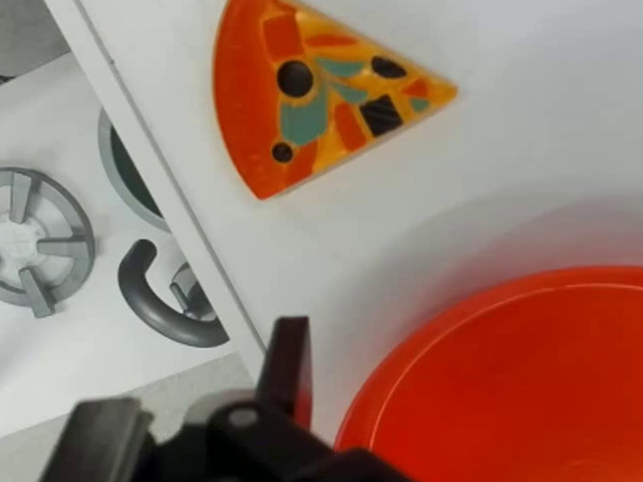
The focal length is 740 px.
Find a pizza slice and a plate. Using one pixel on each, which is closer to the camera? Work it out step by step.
Pizza slice: at (311, 101), depth ≈ 22.5 cm
Plate: at (542, 382), depth ≈ 25.5 cm
Depths: 22.5 < 25.5
Closer: pizza slice
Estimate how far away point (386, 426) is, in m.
0.253
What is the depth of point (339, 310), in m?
0.256
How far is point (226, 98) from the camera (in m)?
0.227
